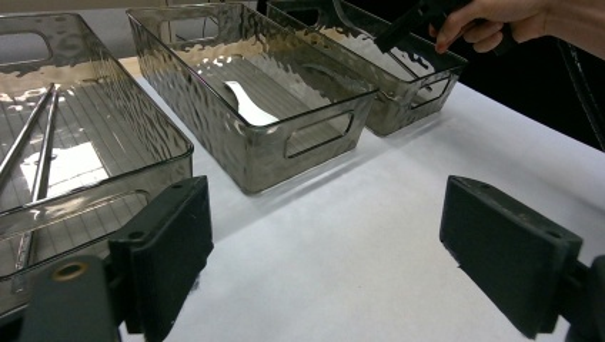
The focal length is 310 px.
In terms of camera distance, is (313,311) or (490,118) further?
(490,118)

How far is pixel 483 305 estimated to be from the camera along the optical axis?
0.787 ft

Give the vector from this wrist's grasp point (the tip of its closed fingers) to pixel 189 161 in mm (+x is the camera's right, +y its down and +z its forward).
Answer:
(-82, -14, 85)

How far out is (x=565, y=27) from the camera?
0.302 m

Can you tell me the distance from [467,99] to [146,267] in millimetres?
564

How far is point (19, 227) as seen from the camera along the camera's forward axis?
151 mm

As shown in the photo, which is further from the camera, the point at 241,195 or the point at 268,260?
the point at 241,195

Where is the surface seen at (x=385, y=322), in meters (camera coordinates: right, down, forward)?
(0.059, 0.107, 0.217)

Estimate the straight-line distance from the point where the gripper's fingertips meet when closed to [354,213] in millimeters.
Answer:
179

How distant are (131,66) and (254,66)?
6.43 inches

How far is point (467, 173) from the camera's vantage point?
0.363m

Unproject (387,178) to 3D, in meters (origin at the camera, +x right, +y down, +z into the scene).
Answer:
(0.090, 0.008, 0.330)

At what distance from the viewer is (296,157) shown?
283 mm

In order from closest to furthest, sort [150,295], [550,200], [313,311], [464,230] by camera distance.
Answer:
1. [150,295]
2. [464,230]
3. [313,311]
4. [550,200]

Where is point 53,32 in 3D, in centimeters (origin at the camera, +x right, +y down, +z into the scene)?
(-25.6, -14.3, 31.6)

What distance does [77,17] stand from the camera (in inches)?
12.47

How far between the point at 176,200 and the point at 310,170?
23.8cm

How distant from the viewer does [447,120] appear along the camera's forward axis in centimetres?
44.7

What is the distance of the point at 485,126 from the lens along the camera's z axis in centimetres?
45.8

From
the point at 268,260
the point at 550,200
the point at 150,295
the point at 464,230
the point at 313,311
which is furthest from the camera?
the point at 550,200

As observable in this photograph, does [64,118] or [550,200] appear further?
[550,200]

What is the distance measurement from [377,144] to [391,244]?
14.1cm

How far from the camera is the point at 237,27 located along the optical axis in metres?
0.445

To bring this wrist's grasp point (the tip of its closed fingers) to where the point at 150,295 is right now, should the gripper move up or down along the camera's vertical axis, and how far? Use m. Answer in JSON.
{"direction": "down", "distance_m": 0.019}

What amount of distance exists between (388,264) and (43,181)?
288 millimetres

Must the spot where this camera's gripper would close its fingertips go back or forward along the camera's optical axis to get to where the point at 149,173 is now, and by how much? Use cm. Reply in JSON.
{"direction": "forward", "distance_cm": 6.9}

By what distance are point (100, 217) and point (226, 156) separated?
4.23 inches
